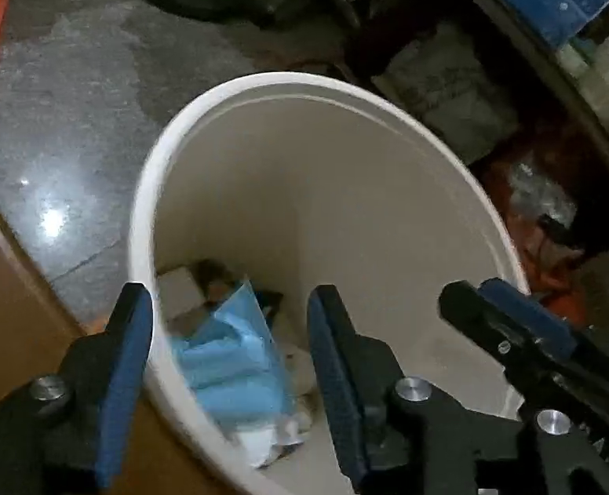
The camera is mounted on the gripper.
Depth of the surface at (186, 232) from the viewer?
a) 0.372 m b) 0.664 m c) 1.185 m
a
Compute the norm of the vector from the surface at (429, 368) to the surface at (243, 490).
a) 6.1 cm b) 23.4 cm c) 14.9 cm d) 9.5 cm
b
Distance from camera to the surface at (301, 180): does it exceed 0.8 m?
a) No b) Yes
a
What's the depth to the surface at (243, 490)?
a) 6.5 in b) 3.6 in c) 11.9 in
a
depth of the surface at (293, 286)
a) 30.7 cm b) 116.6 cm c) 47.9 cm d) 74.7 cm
c
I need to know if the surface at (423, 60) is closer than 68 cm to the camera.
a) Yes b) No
b
